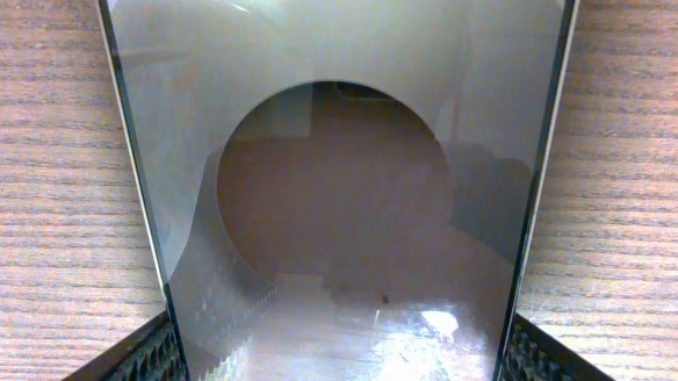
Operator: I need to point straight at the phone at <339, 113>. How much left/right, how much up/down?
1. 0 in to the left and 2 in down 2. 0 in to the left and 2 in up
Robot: 2
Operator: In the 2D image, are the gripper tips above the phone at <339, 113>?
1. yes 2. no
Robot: 2
